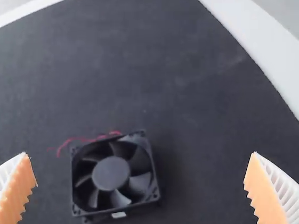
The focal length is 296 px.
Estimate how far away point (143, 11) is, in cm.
61.2
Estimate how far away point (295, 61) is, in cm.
41.4
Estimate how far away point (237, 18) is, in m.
0.529
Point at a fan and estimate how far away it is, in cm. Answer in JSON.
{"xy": [114, 177], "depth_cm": 30.2}
